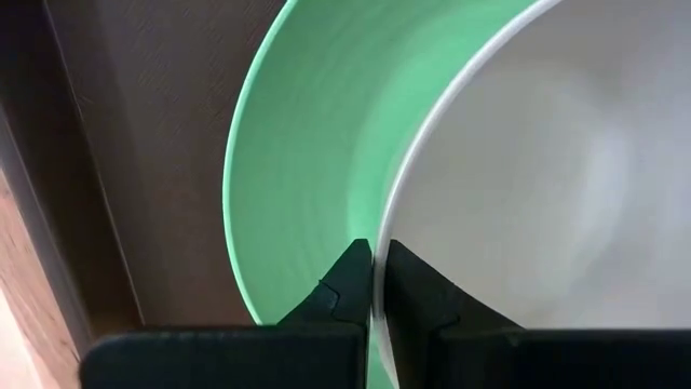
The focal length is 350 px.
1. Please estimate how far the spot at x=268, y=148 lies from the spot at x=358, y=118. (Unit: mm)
~45mm
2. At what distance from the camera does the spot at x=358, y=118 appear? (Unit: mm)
~161mm
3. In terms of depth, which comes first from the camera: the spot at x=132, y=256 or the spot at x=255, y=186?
The spot at x=255, y=186
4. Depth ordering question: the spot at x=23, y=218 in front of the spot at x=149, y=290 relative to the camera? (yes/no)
Yes
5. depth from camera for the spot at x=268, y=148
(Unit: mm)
~143mm
